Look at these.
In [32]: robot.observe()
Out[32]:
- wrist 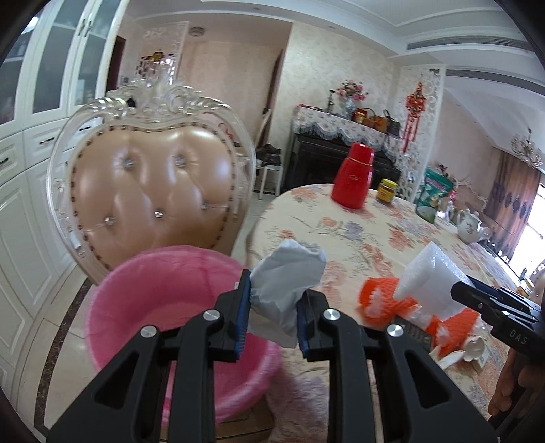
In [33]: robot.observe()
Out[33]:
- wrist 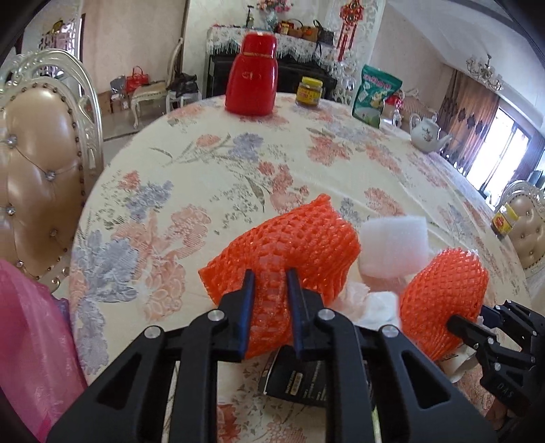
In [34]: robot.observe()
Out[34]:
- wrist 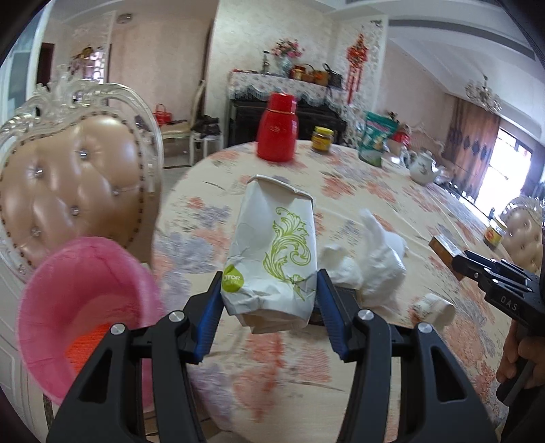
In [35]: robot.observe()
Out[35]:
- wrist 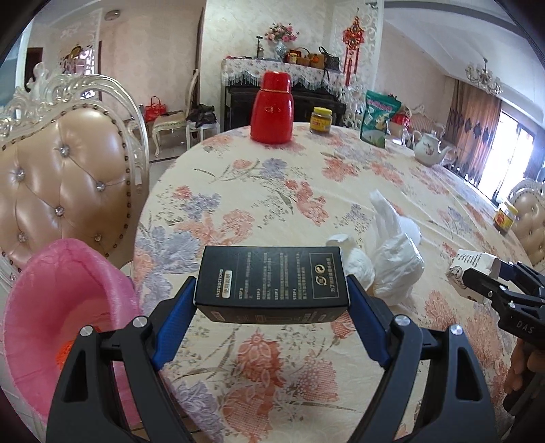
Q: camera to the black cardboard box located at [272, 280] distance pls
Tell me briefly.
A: Around 10.9 cm.
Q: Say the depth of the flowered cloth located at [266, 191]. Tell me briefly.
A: Depth: 40.2 cm.
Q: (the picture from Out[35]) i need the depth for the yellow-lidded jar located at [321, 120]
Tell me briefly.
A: I'd estimate 76.3 cm.
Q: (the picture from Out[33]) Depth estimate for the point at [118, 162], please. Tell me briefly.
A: The point at [118, 162] sits about 28.7 cm away.
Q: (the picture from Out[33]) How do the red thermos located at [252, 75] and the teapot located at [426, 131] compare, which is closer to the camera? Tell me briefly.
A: That would be the red thermos.
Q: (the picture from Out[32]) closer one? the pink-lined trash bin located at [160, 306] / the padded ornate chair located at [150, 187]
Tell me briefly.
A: The pink-lined trash bin is the nearer one.
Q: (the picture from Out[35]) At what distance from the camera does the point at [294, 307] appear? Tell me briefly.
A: It's about 10.0 cm away.
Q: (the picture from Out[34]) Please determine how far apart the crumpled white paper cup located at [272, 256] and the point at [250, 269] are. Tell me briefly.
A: 1.5 cm
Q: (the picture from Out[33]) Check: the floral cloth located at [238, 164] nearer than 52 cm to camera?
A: yes
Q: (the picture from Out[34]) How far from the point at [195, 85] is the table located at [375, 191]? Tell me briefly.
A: I'd say 372.6 cm.
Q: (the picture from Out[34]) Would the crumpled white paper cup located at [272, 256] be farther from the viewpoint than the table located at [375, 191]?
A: no
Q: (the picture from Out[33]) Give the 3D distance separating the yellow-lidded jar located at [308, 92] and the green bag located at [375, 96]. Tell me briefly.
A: Around 26.9 cm, point to point.
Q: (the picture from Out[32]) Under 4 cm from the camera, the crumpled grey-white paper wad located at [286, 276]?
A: no
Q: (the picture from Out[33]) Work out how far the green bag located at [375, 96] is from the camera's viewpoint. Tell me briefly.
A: It's roughly 62.6 cm from the lens.
